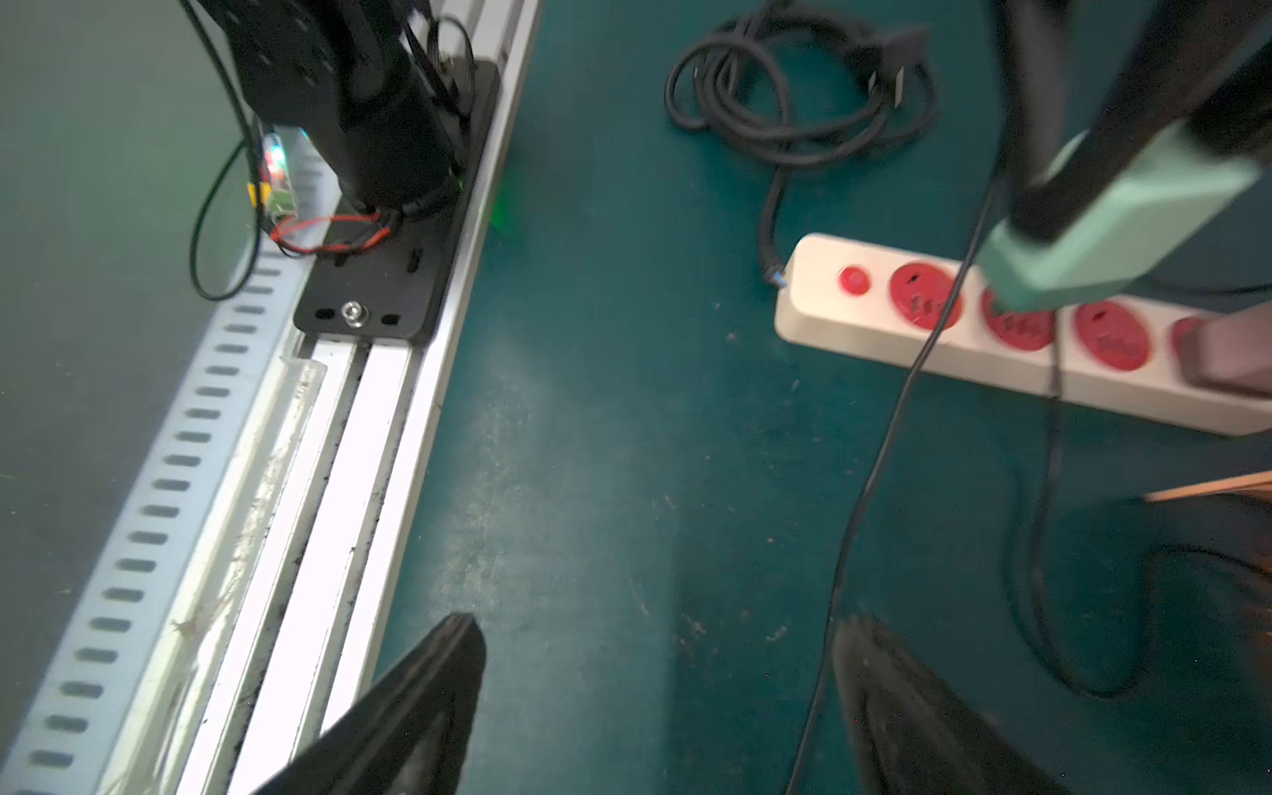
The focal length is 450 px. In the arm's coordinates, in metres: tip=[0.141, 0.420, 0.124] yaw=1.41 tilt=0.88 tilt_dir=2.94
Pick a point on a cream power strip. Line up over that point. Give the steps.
Cream power strip: pixel (863, 296)
Going straight down, the gripper lands at: (648, 622)
Gap right in the image ~ 0.107 m
Gap up in the image ~ 0.140 m
Image right, in the arm's axes = (cos(yaw), sin(yaw)) = (cos(1.41), sin(1.41)) = (0.160, 0.987)
Image up, in the arm's axes = (-sin(yaw), cos(yaw)) = (-0.987, 0.160)
Move = gap right * image right + gap up * image up = 0.107 * (0.160, 0.987) + 0.140 * (-0.987, 0.160) = (-0.121, 0.128) m
Target = tip + move = (0.141, 0.420) + (-0.121, 0.128) = (0.020, 0.548) m
Distance to move = sqrt((-0.121)**2 + 0.128**2) = 0.176 m
Lined up to begin with (within 0.02 m)? 0.176 >= 0.02, so no
